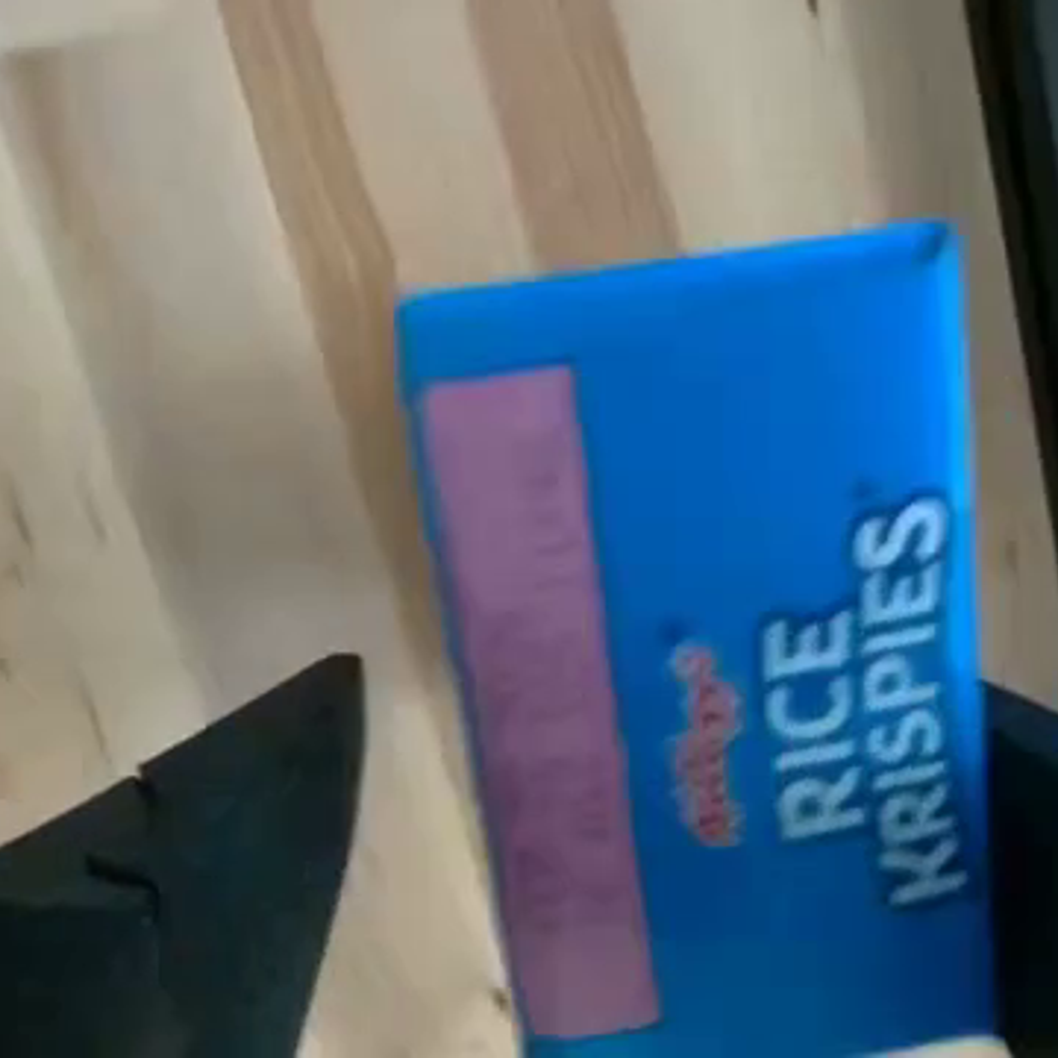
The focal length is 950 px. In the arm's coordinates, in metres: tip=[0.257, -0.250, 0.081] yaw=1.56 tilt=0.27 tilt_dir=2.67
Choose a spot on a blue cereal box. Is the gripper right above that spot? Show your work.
Blue cereal box: at (689, 415)
Where the gripper would land: (642, 691)
Offset right in the picture ≈ -0.005 m (as if seen from straight overhead; perspective puts the point's pixel right of the landing spot)
Offset up in the picture ≈ 0.031 m
Picture right, in the arm's axes = (cos(yaw), sin(yaw)) = (cos(1.56), sin(1.56)) = (0.011, 1.000)
Picture up, in the arm's axes = (-sin(yaw), cos(yaw)) = (-1.000, 0.011)
Move = offset right × picture right + offset up × picture up = -0.005 × (0.011, 1.000) + 0.031 × (-1.000, 0.011) = (-0.031, -0.005) m
New position = tip + move = (0.257, -0.250) + (-0.031, -0.005) = (0.226, -0.255) m
Length of the move = √((-0.031)² + (-0.005)²) = 0.031 m
Lined up (within 0.02 m)? 0.031 ≥ 0.02, so no
